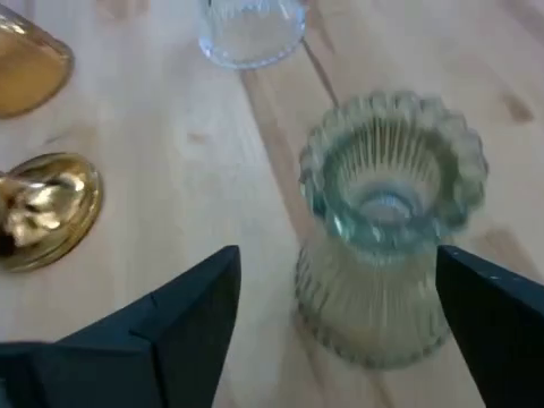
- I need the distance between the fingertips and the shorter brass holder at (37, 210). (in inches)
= 6.3
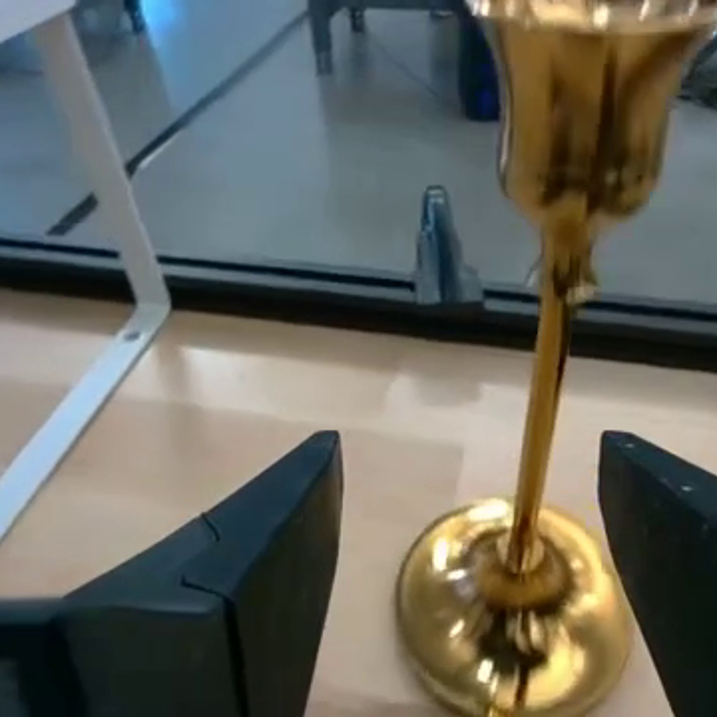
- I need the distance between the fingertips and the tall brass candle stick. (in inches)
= 3.0
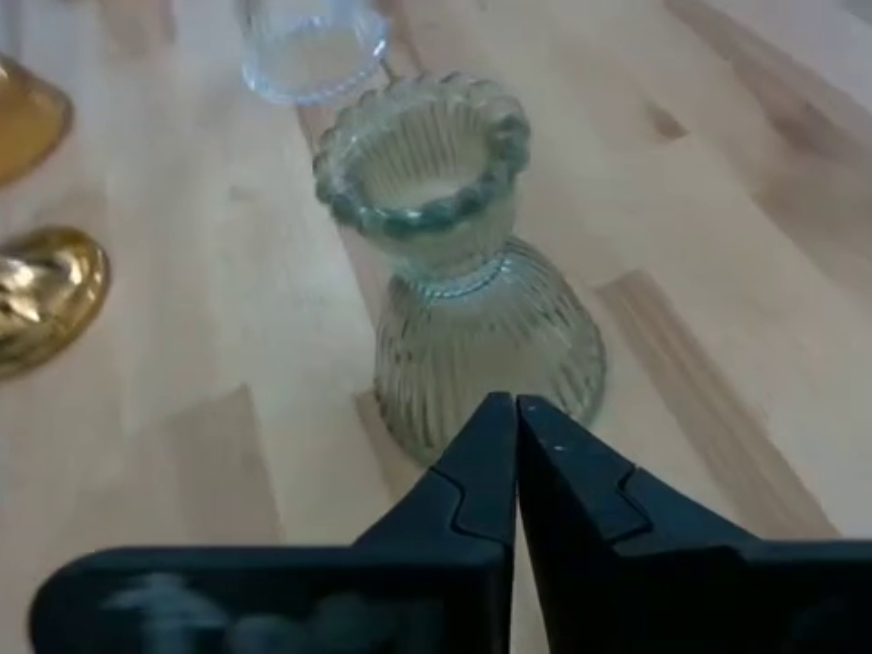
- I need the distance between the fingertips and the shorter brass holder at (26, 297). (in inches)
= 7.9
